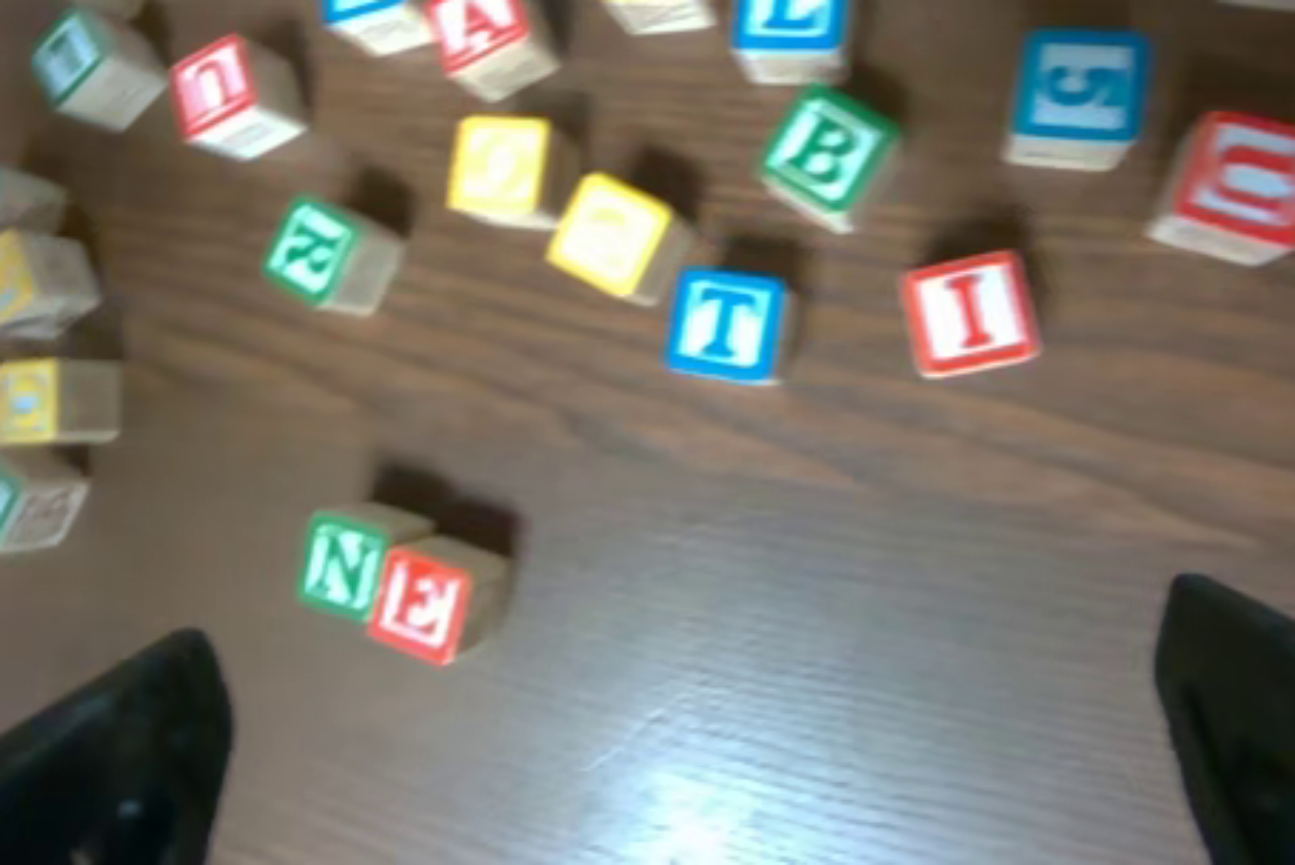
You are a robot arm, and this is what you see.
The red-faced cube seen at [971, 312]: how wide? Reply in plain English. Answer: In reality, the red-faced cube seen at [971, 312] is 3.2 cm wide.
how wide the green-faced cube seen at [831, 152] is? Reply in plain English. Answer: The real width of the green-faced cube seen at [831, 152] is roughly 3.3 cm.
